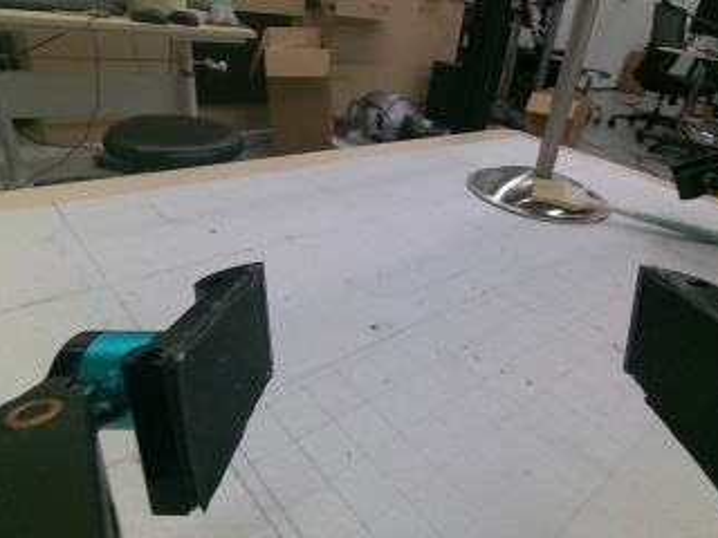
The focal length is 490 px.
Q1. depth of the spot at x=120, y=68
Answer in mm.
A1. Depth: 1948 millimeters.

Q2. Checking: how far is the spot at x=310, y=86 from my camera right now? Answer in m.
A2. That's 2.257 meters.

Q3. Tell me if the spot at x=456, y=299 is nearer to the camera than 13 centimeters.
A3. No

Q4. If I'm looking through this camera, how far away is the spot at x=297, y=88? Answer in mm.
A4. The camera is 2258 millimeters from the spot at x=297, y=88.

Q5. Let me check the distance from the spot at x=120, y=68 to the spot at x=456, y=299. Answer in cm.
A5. Straight line: 206.2 centimeters.

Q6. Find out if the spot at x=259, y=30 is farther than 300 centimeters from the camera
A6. No

